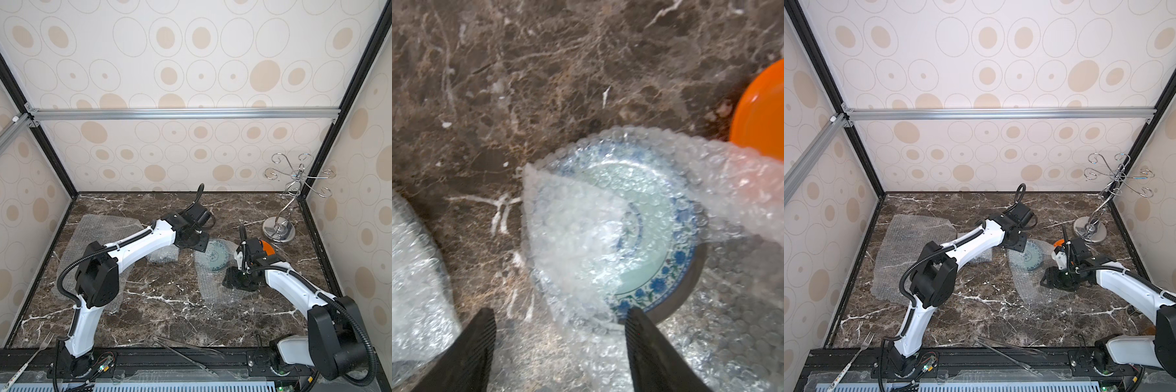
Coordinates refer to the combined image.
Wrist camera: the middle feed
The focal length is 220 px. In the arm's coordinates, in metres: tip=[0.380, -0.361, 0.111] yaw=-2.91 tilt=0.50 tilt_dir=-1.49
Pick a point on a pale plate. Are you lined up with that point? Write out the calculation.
Pale plate: pixel (655, 271)
Spot straight below the gripper: (551, 269)
Error right in the image ≈ 0.092 m
Error up in the image ≈ -0.008 m
Image right, in the arm's axes = (cos(yaw), sin(yaw)) = (cos(-2.91), sin(-2.91)) = (-0.973, -0.230)
Image up, in the arm's axes = (-sin(yaw), cos(yaw)) = (0.230, -0.973)
Move = error right * image right + error up * image up = 0.092 * (-0.973, -0.230) + (-0.008) * (0.230, -0.973) = (-0.091, -0.013) m
New position = tip + move = (0.380, -0.361) + (-0.091, -0.013) = (0.289, -0.374) m
Length of the move = sqrt((-0.091)^2 + (-0.013)^2) = 0.092 m
Lined up (within 0.02 m)? 0.092 >= 0.02, so no
